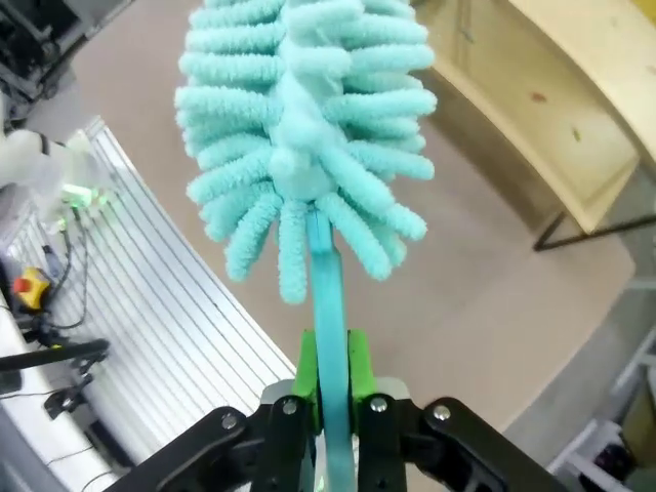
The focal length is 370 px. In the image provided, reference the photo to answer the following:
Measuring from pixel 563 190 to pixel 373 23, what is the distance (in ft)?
1.42

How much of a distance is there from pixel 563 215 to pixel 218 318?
27.11 inches

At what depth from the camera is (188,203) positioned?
1.977 feet

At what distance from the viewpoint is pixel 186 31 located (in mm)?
639

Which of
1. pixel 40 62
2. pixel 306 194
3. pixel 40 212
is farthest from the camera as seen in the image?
pixel 40 62

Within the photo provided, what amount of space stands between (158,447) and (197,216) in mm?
545

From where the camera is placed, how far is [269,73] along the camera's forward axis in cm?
9.2

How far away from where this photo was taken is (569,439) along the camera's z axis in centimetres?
127.4

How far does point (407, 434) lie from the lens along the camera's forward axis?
0.301ft

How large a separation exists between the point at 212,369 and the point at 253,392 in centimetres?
9.7

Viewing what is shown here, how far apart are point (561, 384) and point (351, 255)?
133.5 cm

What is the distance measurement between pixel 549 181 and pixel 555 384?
1307 millimetres

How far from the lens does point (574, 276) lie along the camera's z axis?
21.77 inches

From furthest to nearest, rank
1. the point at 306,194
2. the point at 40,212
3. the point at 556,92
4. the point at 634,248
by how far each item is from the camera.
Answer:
the point at 634,248 → the point at 40,212 → the point at 556,92 → the point at 306,194

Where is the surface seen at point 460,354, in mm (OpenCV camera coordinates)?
(214, 161, 556)

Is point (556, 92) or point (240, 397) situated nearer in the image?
point (556, 92)

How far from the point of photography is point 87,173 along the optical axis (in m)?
0.74

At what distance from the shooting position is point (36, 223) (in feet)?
2.51

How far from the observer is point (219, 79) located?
0.09m

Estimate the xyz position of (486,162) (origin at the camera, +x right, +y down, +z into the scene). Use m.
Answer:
(0.270, -0.155, 0.579)

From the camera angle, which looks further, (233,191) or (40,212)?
(40,212)

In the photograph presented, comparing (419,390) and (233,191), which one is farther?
(419,390)

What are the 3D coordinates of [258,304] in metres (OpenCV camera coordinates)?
(-0.109, 0.081, 0.581)
